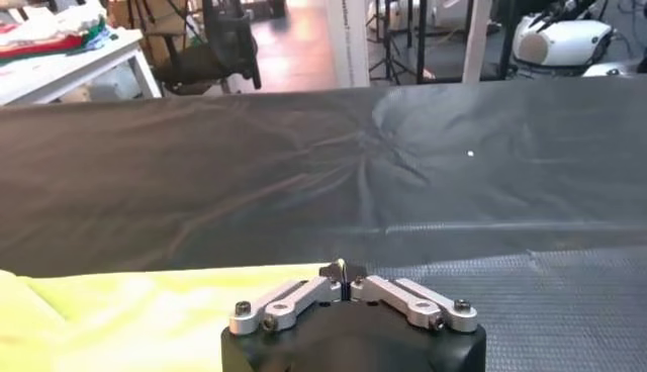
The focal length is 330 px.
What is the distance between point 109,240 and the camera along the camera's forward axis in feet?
0.99

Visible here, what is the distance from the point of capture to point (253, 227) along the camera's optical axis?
293mm

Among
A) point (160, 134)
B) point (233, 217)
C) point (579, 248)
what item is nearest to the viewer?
point (579, 248)

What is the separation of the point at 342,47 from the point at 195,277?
963mm

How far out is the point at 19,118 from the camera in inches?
22.86

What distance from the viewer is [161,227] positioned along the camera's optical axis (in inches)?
12.08

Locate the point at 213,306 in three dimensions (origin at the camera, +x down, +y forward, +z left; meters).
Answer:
(0.081, 0.234, 0.079)

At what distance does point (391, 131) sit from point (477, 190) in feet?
0.44

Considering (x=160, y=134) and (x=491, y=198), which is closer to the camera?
(x=491, y=198)

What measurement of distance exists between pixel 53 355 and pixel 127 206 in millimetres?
152

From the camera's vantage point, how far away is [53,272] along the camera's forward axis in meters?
0.28

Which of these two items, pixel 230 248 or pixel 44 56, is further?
pixel 44 56

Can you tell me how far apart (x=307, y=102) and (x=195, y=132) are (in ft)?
0.54

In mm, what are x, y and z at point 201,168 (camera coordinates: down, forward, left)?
(-27, 380, 141)

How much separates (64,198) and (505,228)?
0.44m

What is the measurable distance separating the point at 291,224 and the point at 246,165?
0.389ft

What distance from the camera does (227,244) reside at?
0.924ft

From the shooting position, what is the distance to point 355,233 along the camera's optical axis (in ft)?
0.90

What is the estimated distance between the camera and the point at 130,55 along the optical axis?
109.2 cm

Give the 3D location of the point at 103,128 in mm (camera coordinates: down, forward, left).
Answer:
(-95, 503, 338)

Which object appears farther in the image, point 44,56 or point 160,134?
point 44,56

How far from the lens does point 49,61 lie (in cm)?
89.9

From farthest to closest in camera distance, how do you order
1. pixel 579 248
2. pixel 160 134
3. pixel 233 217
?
1. pixel 160 134
2. pixel 233 217
3. pixel 579 248
